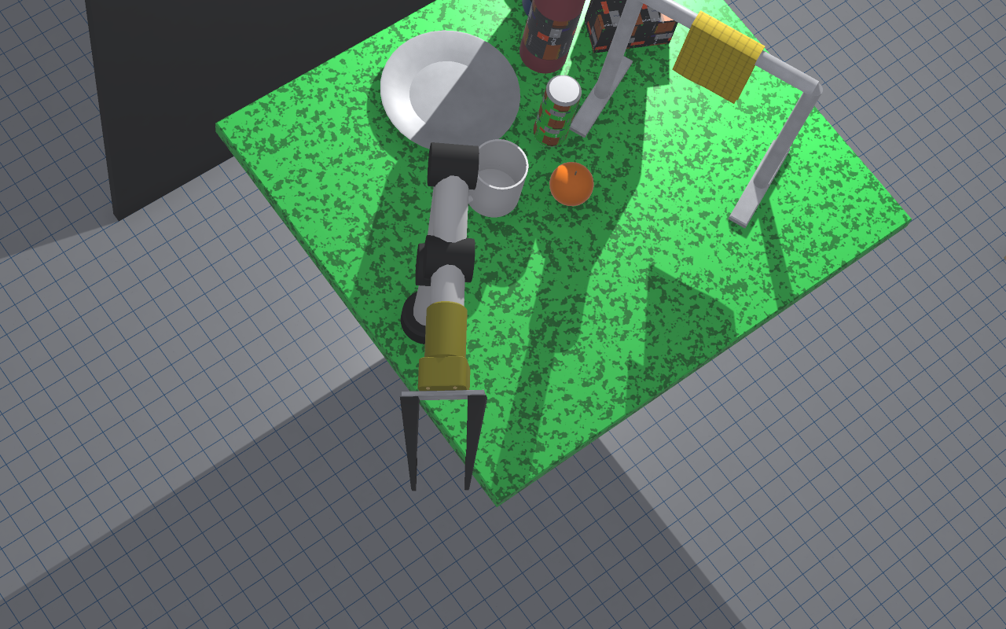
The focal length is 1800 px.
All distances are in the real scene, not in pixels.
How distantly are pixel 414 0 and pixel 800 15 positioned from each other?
36.84 inches

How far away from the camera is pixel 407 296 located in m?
2.637

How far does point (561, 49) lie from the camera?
9.057ft

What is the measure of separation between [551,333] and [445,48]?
1.621 ft

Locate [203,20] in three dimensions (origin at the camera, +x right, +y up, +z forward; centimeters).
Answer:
(-52.7, 51.7, 318.0)

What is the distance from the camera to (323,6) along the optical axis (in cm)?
342.5

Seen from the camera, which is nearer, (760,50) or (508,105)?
(760,50)

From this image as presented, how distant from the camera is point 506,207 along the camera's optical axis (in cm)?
268.5

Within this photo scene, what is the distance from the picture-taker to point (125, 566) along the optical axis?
335.4cm

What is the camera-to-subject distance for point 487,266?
2.674 meters

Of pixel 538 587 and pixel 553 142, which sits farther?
pixel 538 587

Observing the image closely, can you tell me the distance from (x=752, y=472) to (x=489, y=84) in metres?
1.173

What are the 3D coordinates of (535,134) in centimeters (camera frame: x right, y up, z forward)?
(5.0, 27.6, 275.8)

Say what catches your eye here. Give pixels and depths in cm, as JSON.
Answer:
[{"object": "plate", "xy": [449, 90], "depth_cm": 277.9}, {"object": "can", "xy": [556, 110], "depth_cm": 266.3}]

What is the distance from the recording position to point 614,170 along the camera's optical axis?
2.768m

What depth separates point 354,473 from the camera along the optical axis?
3485 millimetres

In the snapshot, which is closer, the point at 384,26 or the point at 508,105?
the point at 508,105

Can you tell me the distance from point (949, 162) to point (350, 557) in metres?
1.586
